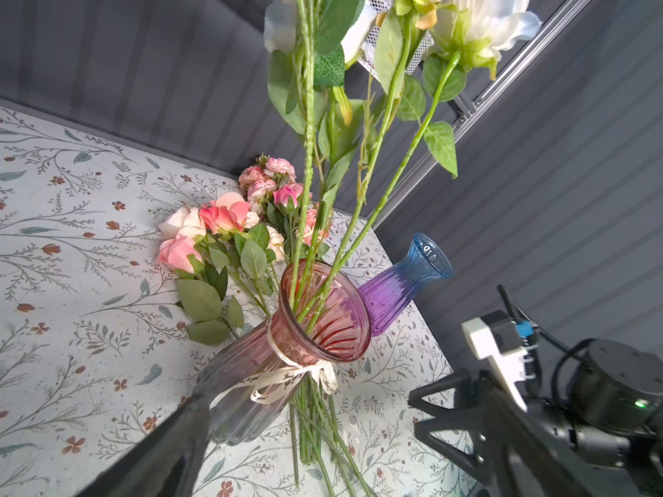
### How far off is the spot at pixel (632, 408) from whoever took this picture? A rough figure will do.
Roughly 225 millimeters.

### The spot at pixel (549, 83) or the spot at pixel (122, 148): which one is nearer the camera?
The spot at pixel (122, 148).

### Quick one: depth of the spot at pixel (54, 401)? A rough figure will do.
Roughly 273 millimeters.

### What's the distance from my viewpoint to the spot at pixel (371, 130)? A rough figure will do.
Roughly 213 millimeters.

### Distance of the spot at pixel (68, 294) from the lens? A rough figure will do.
Roughly 331 millimeters.

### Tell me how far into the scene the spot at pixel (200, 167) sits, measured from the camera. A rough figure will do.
Roughly 631 millimeters.

